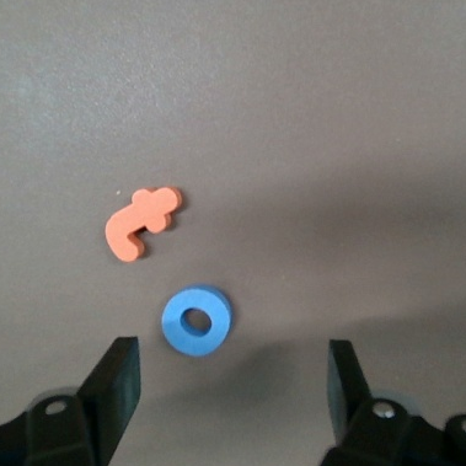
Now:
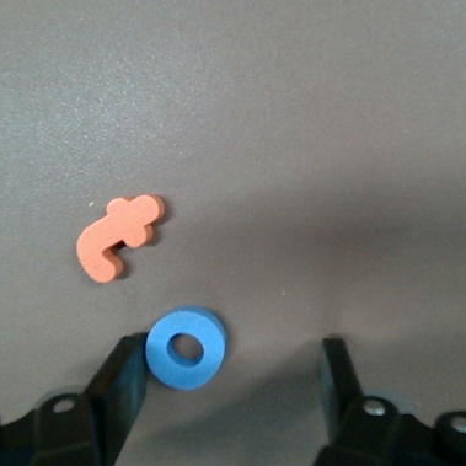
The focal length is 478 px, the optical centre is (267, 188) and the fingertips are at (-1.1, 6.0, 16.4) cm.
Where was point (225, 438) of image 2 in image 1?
[229, 397]
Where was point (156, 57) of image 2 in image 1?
[179, 65]
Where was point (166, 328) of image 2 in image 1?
[179, 303]
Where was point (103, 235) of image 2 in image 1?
[128, 221]
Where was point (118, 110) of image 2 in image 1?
[144, 110]
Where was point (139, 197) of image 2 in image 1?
[160, 189]
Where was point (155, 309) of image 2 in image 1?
[171, 285]
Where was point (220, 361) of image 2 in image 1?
[227, 332]
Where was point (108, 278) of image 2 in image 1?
[132, 258]
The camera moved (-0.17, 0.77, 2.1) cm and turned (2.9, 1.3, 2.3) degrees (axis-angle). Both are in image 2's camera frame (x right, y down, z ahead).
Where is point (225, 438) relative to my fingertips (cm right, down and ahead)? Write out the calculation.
Same point in image 1: (229, 397)
Lens distortion: small
With the camera's turn undone = (229, 397) rotated by (-2.9, -1.3, -2.3) degrees = (226, 429)
Disparity in y = 429 - 438 = -9 px, too small to triangulate
Estimated depth ≈ 15.9 cm
Right of the camera = (x - centre x) * depth / focal length = (225 - 267) * 15.9 / 478 = -1.4 cm
Down from the camera = (y - centre y) * depth / focal length = (438 - 188) * 15.9 / 478 = 8.3 cm
Offset = (right, down, depth) - fingertips = (-1.4, 8.3, 15.9) - (-1.1, 6.0, 16.4) = (-0.3, 2.3, -0.5) cm
Between the fingers? no
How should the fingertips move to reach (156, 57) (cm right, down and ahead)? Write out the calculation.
Same point in image 1: (179, 65)
Lens distortion: small
With the camera's turn undone = (179, 65) rotated by (-2.9, -1.3, -2.3) degrees = (164, 94)
Disparity in y = 94 - 57 = 37 px
Pixels from centre = 94 - 188 = -94 px
Depth = (focal length * move down - pixels from centre * move ahead) / disparity = (478 * 0.77 - (-94) * 2.1) / 37 = (368.06 - (-197.4)) / 37 = 565.46 / 37 = 15.3 cm
Right of the camera = (x - centre x) * depth / focal length = (156 - 267) * 15.3 / 478 = -3.6 cm
Down from the camera = (y - centre y) * depth / focal length = (57 - 188) * 15.3 / 478 = -4.2 cm
Offset = (right, down, depth) - fingertips = (-3.6, -4.2, 15.3) - (-1.1, 6.0, 16.4) = (-2.5, -10.2, -1.1) cm
Between the fingers? no
